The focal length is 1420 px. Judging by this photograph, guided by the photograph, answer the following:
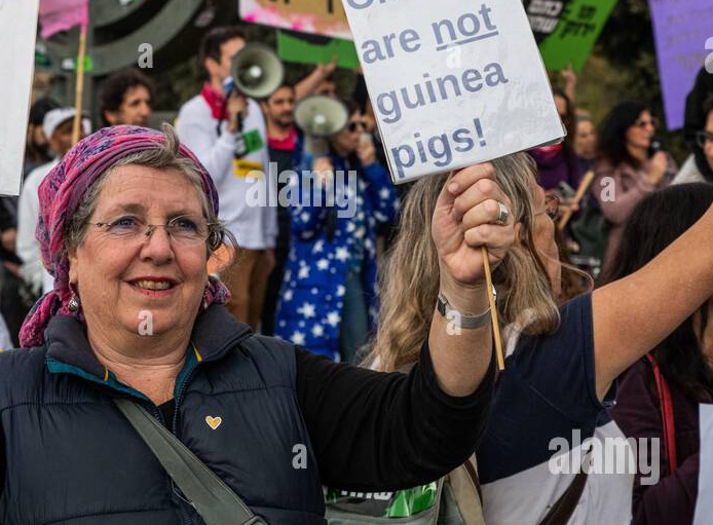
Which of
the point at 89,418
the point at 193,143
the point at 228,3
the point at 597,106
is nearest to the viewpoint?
the point at 89,418

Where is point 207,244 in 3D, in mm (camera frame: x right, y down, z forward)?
(-283, -35, 2690)

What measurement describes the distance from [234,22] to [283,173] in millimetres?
11462

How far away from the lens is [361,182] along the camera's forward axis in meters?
7.81

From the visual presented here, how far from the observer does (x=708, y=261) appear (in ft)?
8.91

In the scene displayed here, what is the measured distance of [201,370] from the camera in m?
2.56

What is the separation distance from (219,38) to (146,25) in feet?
21.8

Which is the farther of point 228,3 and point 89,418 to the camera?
point 228,3

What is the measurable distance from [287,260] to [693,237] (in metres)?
5.09

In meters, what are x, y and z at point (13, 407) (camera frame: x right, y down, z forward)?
(-0.59, 0.25, 2.46)

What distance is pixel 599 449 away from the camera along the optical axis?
3027mm

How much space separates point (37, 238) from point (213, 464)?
26.0 inches

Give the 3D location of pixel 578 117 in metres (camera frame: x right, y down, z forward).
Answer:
(1.41, -0.92, 9.12)

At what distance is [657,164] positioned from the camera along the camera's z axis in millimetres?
8308

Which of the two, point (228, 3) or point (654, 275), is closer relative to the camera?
point (654, 275)

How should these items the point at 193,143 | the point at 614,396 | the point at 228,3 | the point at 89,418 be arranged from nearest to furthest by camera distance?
the point at 89,418 → the point at 614,396 → the point at 193,143 → the point at 228,3

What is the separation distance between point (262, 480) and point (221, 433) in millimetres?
108

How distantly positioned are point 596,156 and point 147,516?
20.0ft

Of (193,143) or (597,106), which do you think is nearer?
(193,143)

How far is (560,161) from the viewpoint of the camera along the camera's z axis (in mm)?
8372

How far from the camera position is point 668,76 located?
7.89 metres

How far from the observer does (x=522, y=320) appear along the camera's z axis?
114 inches

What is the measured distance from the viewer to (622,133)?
7683mm
